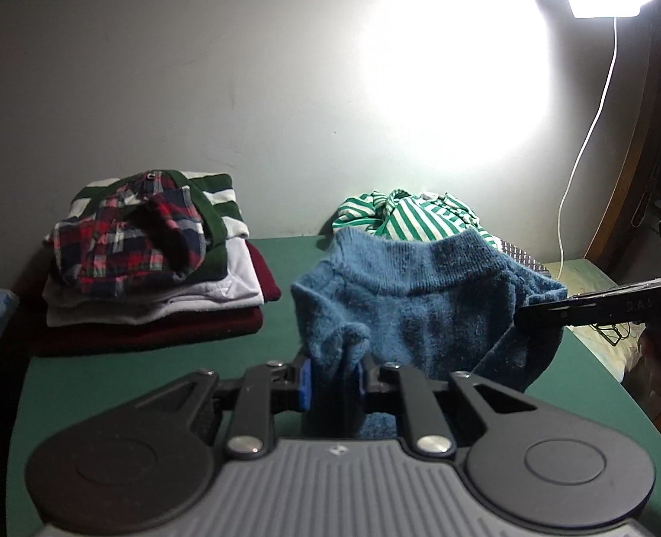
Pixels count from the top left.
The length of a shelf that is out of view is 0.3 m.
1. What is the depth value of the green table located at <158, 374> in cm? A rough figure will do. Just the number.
28
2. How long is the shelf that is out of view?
0.3 m
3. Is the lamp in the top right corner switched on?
Yes, it's on.
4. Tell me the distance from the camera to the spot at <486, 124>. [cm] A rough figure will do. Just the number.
57
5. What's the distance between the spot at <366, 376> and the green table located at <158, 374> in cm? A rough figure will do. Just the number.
26
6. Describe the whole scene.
A dark gripper in the foreground faces a green table with clothes on it, and another gripper reaches in from the right. A blue knitted garment is held up in the middle, with a stack of folded clothes to the left and a green-and-white striped cloth behind. A bright light shines on the plain wall at the back.
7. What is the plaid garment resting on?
The plaid garment is on top of a stack of folded clothes.
